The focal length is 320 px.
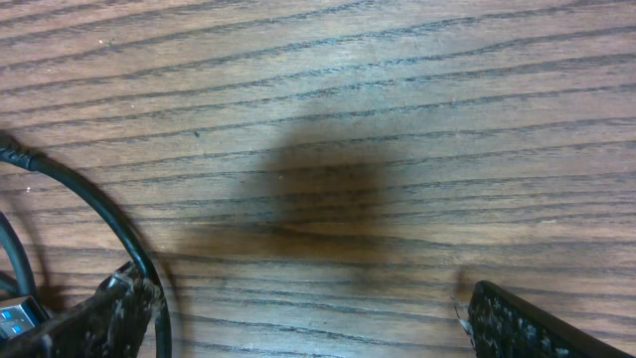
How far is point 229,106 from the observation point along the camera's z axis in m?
0.11

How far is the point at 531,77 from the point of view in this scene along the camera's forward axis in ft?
0.34

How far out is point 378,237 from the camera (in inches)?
4.32

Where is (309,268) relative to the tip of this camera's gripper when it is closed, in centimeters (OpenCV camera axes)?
(-0.2, -0.3, 1.7)

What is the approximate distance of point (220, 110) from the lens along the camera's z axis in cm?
11.1

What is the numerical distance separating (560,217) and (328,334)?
0.288 ft

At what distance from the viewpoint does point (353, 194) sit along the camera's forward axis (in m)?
0.11

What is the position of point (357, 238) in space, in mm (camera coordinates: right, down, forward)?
(14, 21, 110)

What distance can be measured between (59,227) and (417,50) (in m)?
0.14

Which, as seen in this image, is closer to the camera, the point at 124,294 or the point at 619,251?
the point at 124,294

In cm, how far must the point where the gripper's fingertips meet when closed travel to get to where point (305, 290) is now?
1.8

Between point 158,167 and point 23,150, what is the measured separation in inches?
1.98

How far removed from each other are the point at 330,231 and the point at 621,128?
3.92 inches

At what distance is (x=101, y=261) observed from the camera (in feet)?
0.38

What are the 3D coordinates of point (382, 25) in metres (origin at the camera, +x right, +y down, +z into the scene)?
(0.022, -0.050, 0.105)

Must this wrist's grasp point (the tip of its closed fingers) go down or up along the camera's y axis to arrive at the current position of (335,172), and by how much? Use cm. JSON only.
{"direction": "up", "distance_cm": 3.7}

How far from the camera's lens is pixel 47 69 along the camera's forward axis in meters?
0.11

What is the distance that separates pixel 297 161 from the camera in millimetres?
110

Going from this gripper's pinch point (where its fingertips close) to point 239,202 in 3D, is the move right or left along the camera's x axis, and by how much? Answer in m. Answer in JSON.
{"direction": "left", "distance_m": 0.026}

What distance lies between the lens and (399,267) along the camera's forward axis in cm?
11.0

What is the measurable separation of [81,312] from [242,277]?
51 millimetres

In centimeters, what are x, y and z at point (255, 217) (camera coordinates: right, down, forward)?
(-2.1, 1.4, 11.2)

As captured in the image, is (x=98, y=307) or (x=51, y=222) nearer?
(x=98, y=307)

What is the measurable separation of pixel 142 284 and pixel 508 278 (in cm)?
11.4
